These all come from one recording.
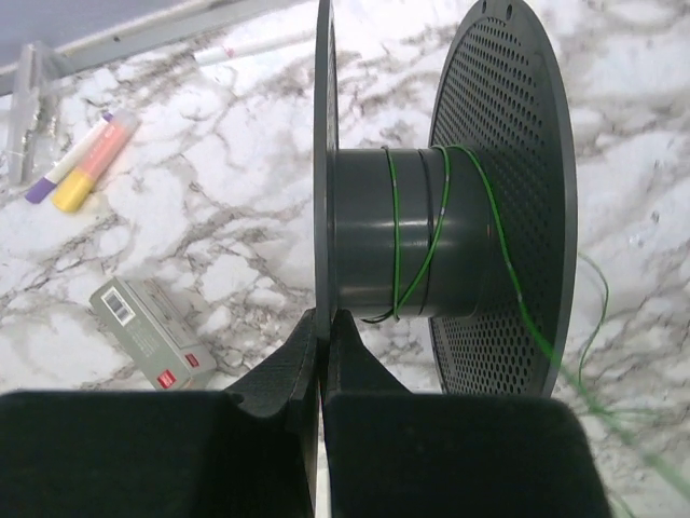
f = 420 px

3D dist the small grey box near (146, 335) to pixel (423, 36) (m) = 0.37
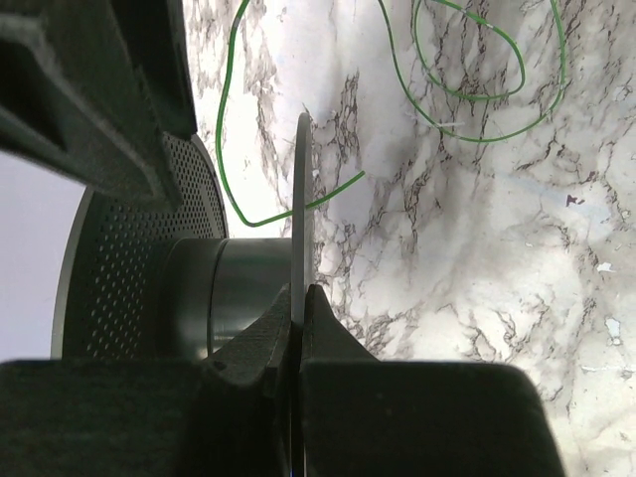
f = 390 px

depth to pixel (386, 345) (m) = 0.37
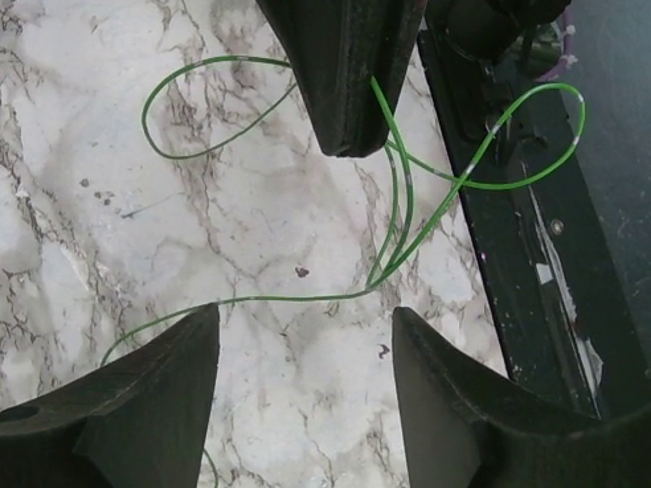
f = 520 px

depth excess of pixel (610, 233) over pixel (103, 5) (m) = 0.06
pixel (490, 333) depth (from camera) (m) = 0.39
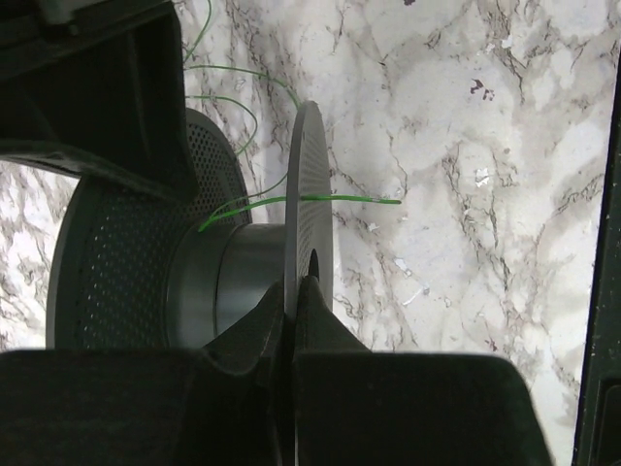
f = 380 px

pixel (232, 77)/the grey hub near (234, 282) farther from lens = pixel (232, 77)
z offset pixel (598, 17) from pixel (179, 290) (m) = 0.09
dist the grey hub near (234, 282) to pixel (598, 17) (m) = 0.30
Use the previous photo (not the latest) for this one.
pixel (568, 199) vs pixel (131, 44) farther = pixel (568, 199)
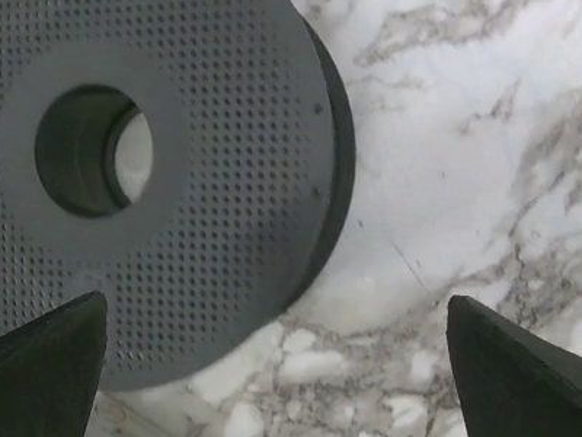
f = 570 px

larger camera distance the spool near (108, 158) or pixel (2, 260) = spool near (108, 158)
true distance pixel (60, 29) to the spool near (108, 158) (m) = 0.08
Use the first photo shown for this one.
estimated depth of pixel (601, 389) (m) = 0.35
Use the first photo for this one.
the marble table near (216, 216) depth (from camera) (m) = 0.41
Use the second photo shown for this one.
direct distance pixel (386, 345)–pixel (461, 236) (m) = 0.14
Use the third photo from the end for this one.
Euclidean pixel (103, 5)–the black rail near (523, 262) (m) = 0.38
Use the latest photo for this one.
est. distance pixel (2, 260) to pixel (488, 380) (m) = 0.21
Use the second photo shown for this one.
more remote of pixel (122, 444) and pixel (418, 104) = pixel (418, 104)
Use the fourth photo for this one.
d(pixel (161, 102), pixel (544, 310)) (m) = 0.33
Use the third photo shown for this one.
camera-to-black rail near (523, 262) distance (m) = 0.42
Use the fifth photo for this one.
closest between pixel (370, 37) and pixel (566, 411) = pixel (566, 411)
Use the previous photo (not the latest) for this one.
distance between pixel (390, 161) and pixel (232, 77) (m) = 0.15
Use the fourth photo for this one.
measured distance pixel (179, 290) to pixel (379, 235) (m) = 0.20
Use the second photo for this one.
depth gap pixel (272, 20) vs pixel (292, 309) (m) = 0.21
